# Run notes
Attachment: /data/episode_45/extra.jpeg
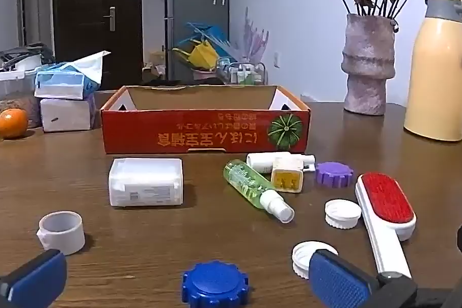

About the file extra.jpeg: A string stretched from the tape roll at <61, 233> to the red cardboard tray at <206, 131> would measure 309 millimeters.
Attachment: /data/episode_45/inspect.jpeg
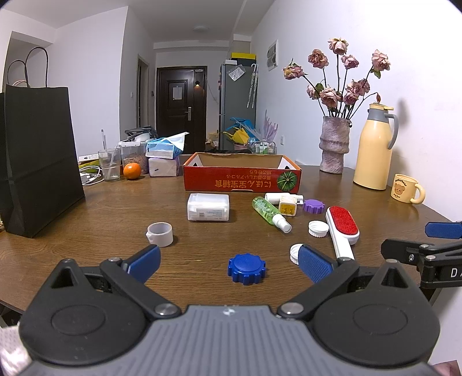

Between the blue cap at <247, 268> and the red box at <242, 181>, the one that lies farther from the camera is the red box.
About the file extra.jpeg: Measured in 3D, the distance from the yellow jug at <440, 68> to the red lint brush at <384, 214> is 469 millimeters.
